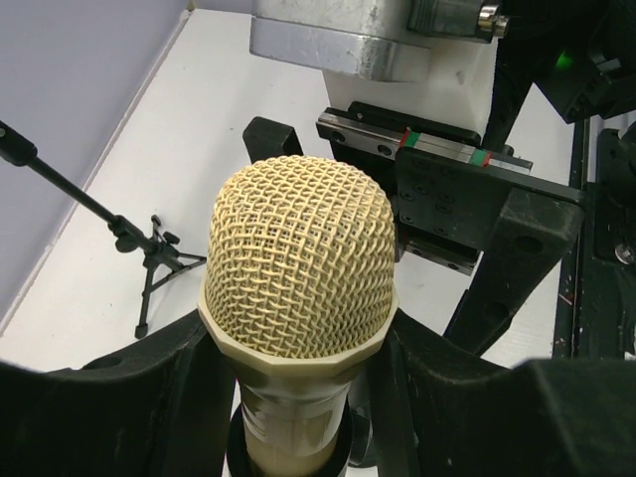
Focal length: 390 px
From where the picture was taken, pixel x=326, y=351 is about 9.0 cm away.
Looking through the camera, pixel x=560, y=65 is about 19.1 cm away.
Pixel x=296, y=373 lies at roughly 8.9 cm from the camera.
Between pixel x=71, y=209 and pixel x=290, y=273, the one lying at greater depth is pixel x=71, y=209.
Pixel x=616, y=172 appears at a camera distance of 50.5 cm.
